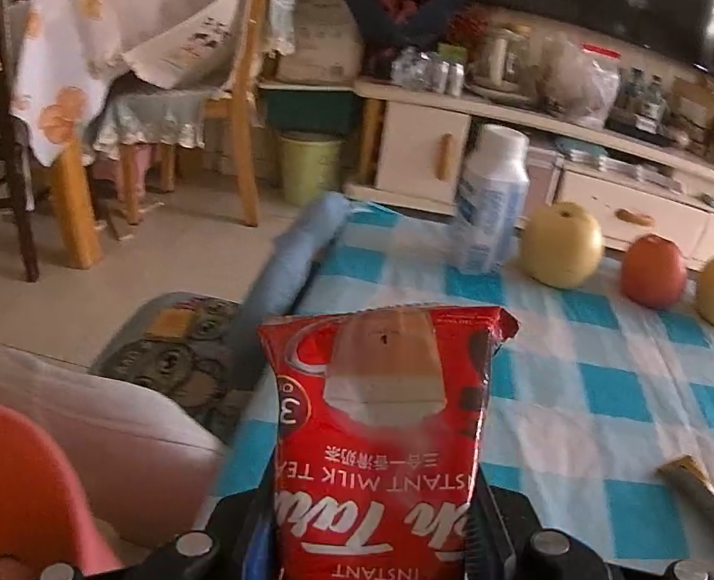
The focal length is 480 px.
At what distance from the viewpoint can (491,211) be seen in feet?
1.295

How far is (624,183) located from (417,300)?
1.239 metres

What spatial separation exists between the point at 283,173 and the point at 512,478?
4.758ft

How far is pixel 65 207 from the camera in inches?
43.54

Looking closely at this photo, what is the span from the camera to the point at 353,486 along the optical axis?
0.088 m

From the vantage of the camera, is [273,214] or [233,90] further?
[273,214]

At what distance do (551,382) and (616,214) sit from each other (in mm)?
1256

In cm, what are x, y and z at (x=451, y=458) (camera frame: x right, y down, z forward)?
(1.9, 3.4, 9.0)

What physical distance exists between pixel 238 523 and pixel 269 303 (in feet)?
0.972

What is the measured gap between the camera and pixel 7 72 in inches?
31.40

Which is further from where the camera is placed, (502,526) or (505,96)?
(505,96)

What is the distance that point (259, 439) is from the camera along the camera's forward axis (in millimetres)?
257

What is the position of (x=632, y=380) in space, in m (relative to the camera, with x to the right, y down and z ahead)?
(0.215, 0.067, 0.322)

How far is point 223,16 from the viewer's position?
1.041 metres

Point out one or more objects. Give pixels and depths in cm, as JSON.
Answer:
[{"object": "white bottle", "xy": [489, 200], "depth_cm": 38.9}, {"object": "pear", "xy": [561, 235], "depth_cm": 39.9}, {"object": "white cushion", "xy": [110, 417], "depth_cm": 24.8}, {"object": "red instant milk tea packet", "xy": [381, 448], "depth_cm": 9.2}, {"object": "apple", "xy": [653, 270], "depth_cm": 39.4}]

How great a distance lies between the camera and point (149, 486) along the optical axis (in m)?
0.247

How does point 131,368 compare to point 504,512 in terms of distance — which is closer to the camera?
point 504,512

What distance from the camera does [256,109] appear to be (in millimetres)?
1458
